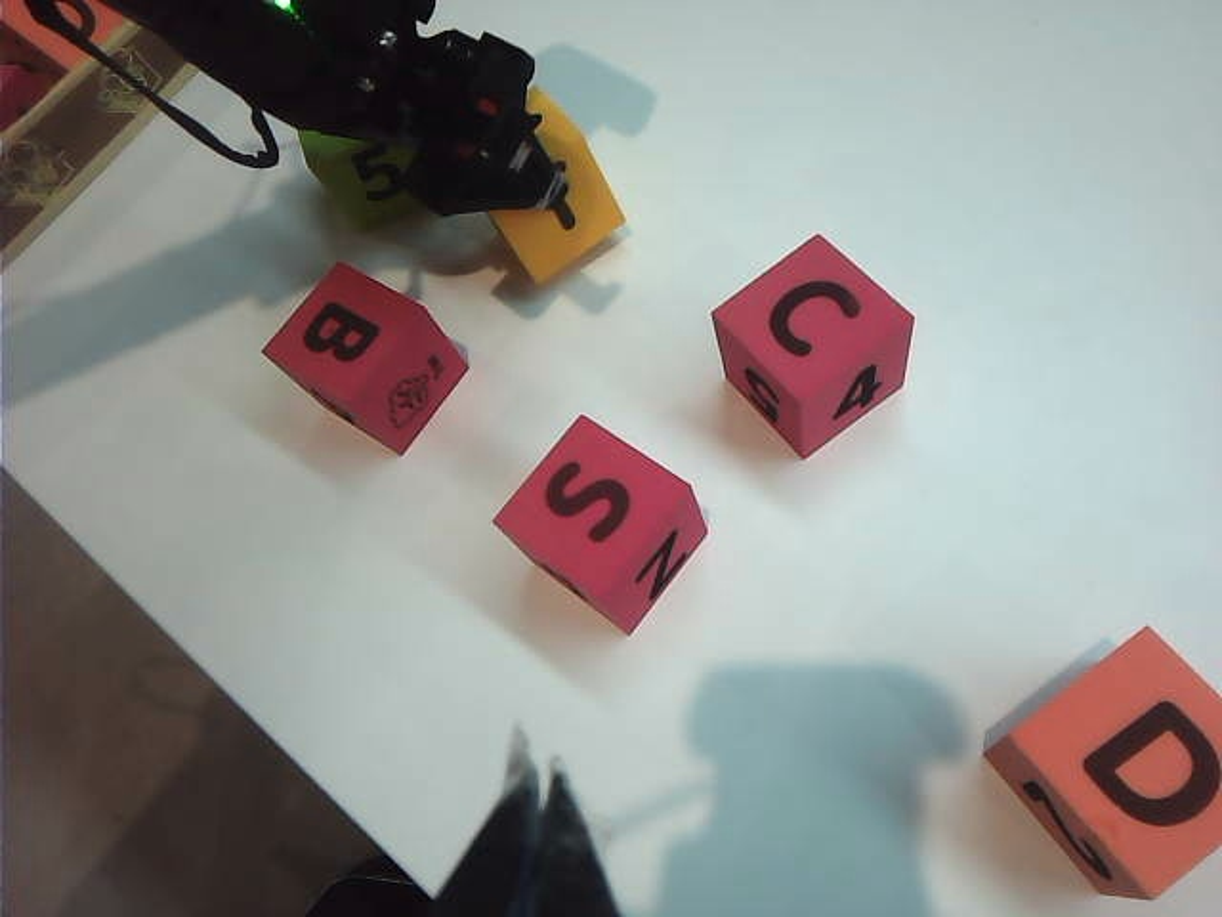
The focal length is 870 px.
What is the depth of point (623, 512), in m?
0.295
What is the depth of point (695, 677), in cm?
31.6
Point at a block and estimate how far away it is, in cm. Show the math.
Pixel: (812, 339)
Opposite edges: (745, 396), (883, 290)
Size in pixels = √((883 − 745)² + (396 − 290)²) = 174 px
Real size ≈ 6.7 cm
Distance = focal length × real size / size in pixels = 870 × 6.7 / 174 = 33.5 cm
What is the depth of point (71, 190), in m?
0.499
